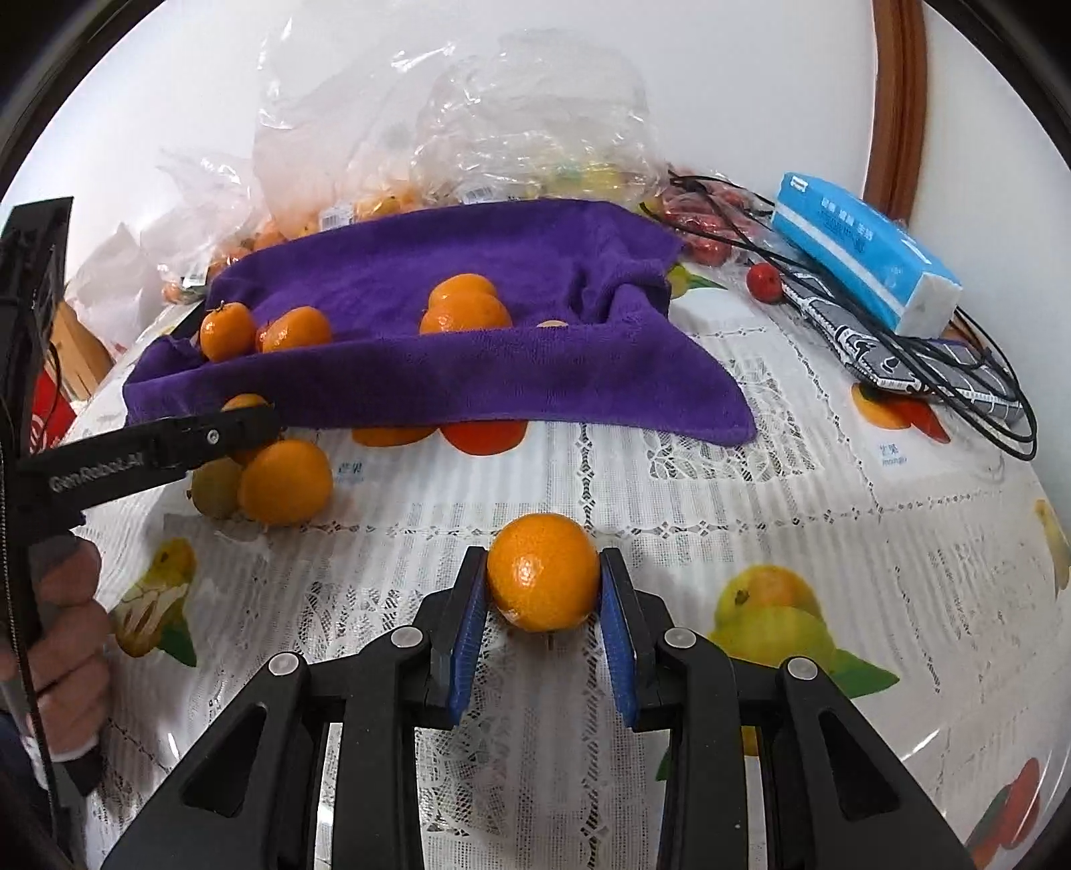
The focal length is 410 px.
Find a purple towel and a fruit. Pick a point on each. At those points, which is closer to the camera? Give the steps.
Purple towel: at (399, 255), depth: about 29.6 cm
Fruit: at (541, 560), depth: about 10.0 cm
Comparison: 10.0 < 29.6
Closer to the camera: fruit
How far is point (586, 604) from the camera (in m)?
0.101
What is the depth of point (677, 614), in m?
0.115
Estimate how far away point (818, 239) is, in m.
0.230
